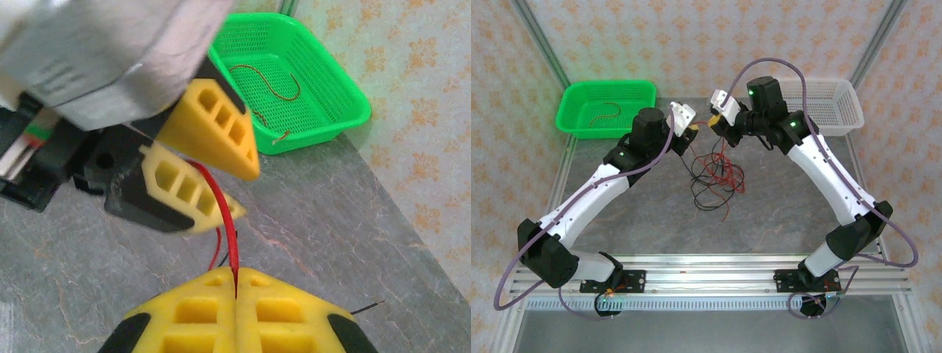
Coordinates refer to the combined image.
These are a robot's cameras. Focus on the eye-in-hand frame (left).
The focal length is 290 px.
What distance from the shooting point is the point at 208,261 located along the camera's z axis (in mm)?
438

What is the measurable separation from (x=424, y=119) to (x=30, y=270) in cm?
64.5

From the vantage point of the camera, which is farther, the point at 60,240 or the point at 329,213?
the point at 329,213

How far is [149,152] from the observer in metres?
0.112

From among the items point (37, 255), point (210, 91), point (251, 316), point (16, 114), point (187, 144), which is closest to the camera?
point (251, 316)

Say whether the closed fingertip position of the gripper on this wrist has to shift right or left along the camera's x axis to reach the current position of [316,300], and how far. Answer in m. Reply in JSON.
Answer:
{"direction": "right", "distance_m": 0.019}

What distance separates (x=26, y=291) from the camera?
37.3 cm

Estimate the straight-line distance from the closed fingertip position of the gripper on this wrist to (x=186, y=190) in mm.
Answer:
49

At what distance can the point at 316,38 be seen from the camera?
2.185 feet

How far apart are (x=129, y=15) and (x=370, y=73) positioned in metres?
0.606

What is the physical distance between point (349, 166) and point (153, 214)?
0.554 m

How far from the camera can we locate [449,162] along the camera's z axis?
1.515 ft

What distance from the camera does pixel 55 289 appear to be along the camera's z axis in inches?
14.96

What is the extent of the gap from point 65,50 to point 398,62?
0.572 meters

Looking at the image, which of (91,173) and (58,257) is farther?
(58,257)

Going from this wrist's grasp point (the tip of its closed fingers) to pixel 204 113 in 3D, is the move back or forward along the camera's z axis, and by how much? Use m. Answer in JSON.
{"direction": "forward", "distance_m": 0.036}

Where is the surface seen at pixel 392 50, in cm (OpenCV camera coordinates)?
(27.5, -21.9, 50.6)

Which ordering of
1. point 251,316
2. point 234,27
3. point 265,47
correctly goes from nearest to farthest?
point 251,316 < point 234,27 < point 265,47

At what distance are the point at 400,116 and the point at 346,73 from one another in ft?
0.511

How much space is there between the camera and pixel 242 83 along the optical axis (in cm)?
67.4

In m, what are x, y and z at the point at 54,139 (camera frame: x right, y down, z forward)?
(-0.062, -0.012, 0.095)

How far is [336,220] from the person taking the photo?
0.521 metres

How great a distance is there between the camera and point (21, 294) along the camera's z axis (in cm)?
37.1

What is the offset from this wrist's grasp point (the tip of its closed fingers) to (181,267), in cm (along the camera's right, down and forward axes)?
(-8.4, 10.4, 33.4)

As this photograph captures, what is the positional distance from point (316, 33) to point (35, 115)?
70.1 cm

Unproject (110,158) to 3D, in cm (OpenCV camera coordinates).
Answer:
(-4.8, -0.6, 10.7)

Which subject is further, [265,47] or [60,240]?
[265,47]
